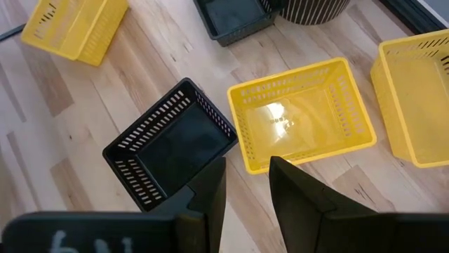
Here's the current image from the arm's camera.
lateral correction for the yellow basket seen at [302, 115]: Right: 3.8 inches
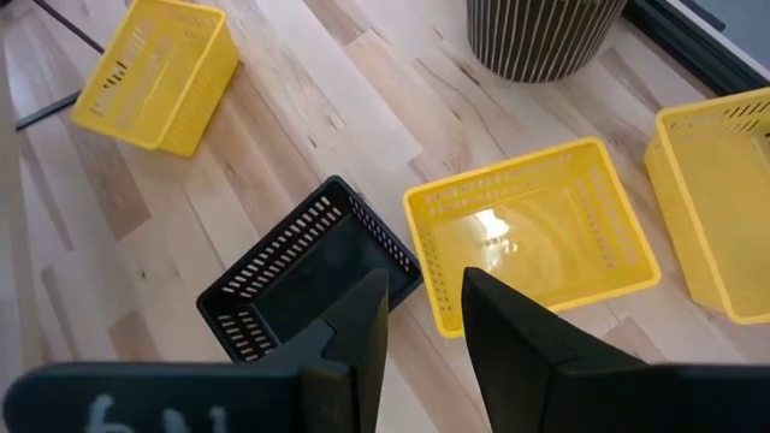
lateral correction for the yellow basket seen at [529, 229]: Right: 4.3 inches
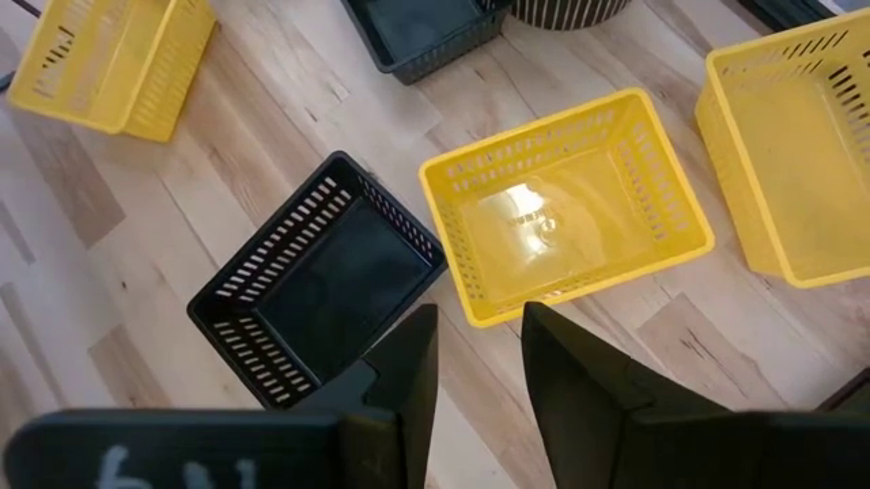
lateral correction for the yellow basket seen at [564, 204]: Right: 3.2 inches
